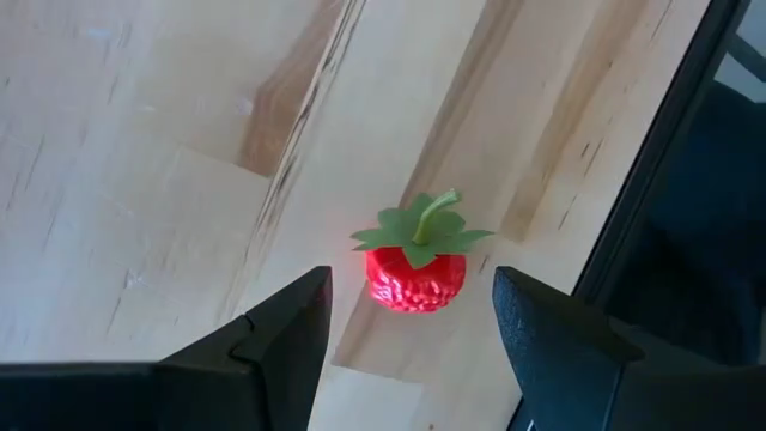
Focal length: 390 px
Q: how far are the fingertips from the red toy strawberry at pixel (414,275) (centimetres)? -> 0.8
